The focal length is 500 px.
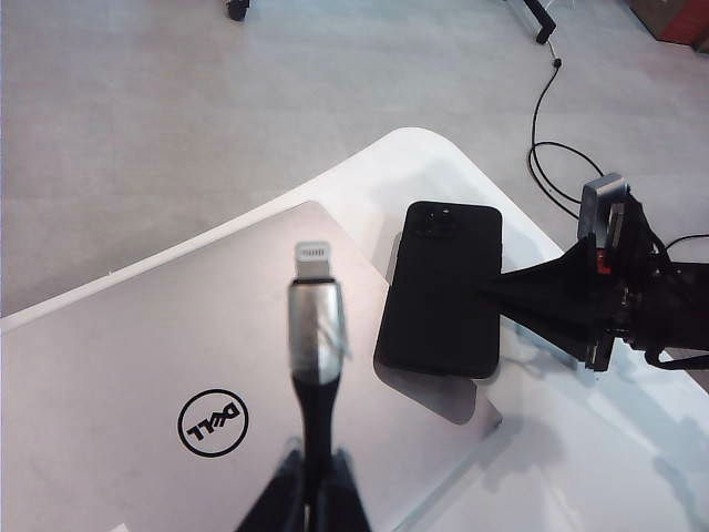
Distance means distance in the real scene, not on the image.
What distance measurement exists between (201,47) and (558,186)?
1.22 metres

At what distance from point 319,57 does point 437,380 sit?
157.1 cm

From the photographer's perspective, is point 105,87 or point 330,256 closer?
point 330,256

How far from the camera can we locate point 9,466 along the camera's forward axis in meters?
0.26

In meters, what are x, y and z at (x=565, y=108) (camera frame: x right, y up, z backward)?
(0.766, 0.606, -1.923)

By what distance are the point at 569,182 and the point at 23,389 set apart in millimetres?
1677

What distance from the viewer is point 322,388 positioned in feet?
0.30

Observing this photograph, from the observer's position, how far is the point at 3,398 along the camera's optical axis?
278 millimetres

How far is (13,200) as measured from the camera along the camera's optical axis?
3.668 feet

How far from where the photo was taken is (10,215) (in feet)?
3.59

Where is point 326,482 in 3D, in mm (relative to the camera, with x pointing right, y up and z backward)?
(-6, -37, -86)

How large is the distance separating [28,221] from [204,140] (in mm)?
466

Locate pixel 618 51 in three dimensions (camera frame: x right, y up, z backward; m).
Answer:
(1.164, 0.987, -2.311)

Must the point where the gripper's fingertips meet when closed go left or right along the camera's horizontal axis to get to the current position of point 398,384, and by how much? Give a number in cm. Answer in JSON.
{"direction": "right", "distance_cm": 3.3}

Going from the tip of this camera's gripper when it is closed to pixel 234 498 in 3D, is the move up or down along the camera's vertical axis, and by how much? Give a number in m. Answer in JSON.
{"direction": "down", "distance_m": 0.091}

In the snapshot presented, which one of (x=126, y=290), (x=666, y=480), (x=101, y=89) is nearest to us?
(x=126, y=290)

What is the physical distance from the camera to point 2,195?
111.7 cm

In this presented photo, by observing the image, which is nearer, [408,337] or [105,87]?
[408,337]

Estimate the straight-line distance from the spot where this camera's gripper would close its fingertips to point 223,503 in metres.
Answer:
0.22

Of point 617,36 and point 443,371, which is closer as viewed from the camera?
point 443,371

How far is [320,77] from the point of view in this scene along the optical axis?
164.5cm

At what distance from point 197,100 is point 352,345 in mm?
1294

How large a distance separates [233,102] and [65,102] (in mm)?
426

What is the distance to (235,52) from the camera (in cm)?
160.1

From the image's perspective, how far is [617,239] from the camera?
307 mm

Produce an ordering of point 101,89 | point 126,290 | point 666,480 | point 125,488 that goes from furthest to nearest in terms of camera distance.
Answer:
point 101,89 → point 666,480 → point 126,290 → point 125,488

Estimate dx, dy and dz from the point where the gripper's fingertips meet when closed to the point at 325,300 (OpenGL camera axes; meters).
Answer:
(0.002, 0.032, 0.000)
